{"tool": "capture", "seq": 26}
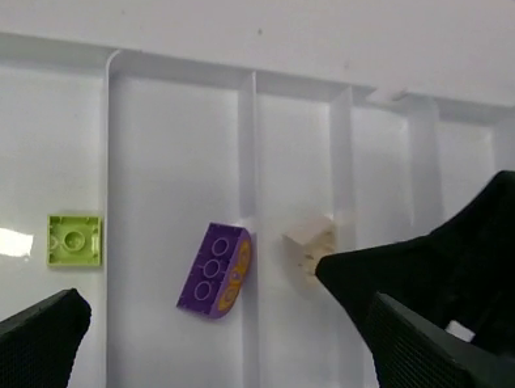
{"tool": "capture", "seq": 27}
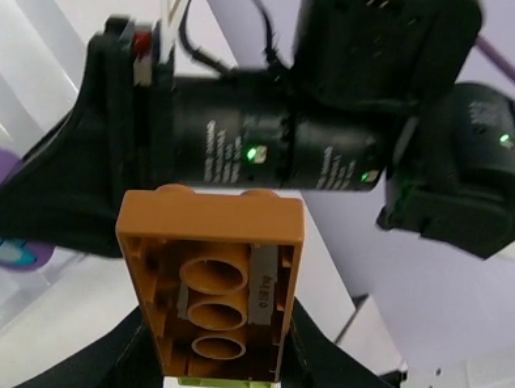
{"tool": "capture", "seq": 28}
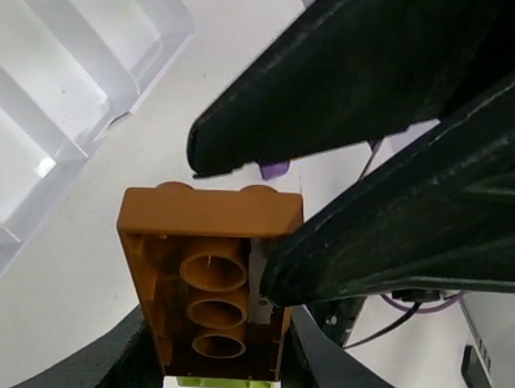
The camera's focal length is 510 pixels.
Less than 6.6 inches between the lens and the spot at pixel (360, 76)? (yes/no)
yes
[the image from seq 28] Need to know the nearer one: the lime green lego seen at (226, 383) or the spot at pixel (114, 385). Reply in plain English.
The closer one is the spot at pixel (114, 385).
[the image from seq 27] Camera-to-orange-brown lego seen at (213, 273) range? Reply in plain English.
Close to 4.0 inches.
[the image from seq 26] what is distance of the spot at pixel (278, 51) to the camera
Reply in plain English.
Around 16.7 inches.
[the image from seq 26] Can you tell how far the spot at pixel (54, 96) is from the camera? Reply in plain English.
I'd say 13.6 inches.
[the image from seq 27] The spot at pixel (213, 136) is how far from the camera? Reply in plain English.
Close to 9.4 inches.
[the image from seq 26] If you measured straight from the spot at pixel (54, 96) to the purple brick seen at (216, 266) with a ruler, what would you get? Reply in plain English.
Close to 6.2 inches.
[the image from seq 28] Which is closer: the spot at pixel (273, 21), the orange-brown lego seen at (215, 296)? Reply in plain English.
the orange-brown lego seen at (215, 296)
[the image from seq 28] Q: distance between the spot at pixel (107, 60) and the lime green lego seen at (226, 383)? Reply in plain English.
Looks like 12.8 inches.
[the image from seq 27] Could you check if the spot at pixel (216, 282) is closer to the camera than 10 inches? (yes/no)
yes
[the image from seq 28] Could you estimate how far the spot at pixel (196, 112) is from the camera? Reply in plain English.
Its depth is about 20.0 inches.
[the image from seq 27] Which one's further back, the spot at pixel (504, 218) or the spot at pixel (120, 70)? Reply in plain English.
The spot at pixel (504, 218), it's more distant.
